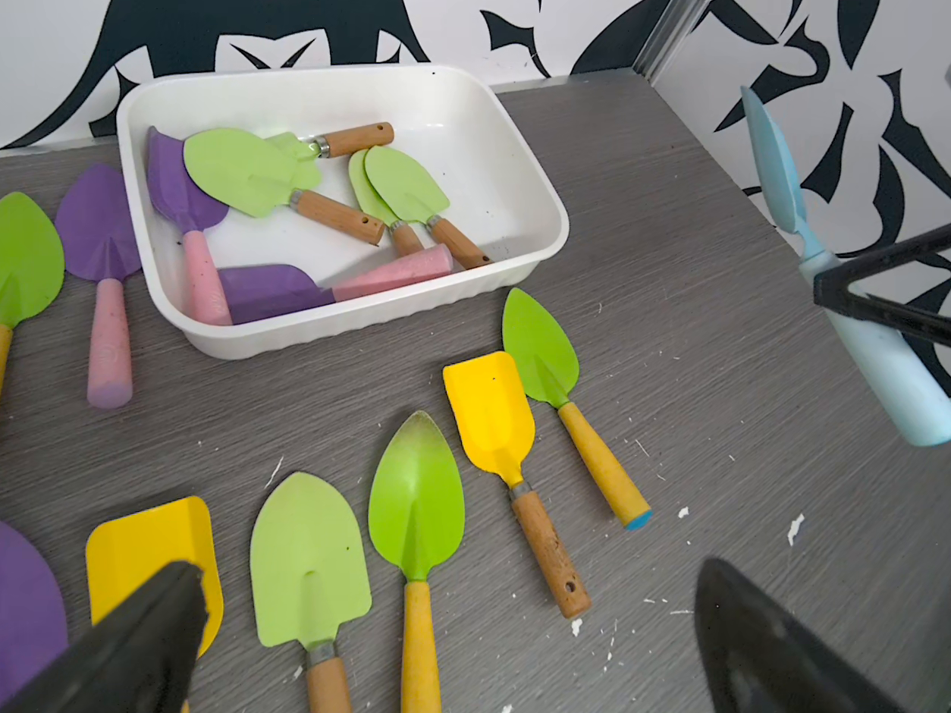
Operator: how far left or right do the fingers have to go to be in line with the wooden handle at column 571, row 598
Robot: Right: 9.1 cm.
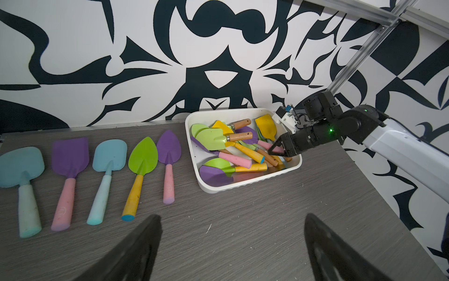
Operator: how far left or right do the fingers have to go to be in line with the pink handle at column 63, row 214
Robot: Left: 32.8 cm.
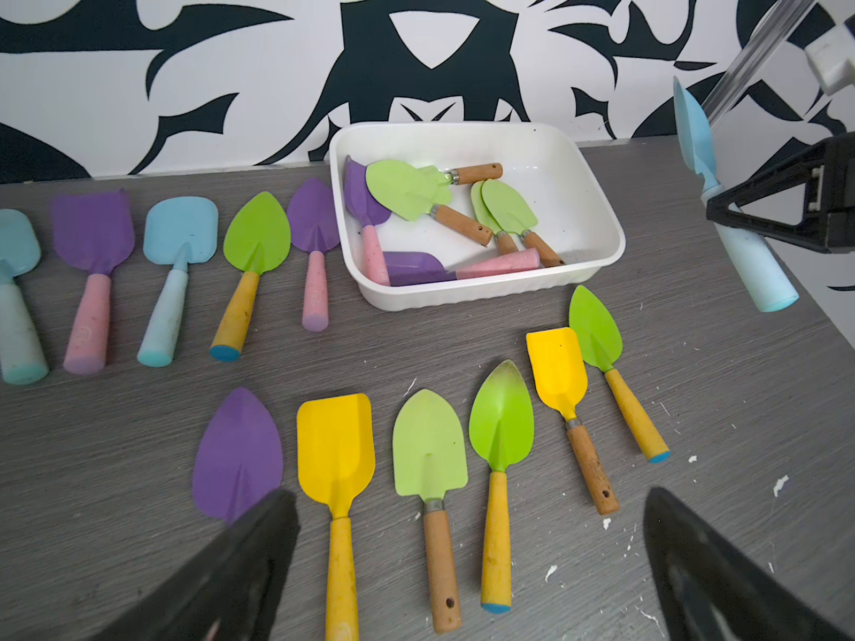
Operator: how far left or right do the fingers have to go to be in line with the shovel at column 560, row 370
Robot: Right: 11.6 cm.
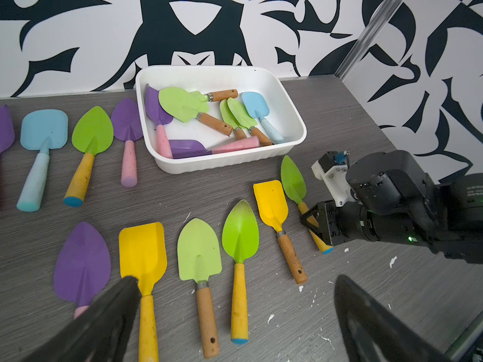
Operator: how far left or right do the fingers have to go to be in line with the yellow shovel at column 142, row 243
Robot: Left: 14.3 cm.
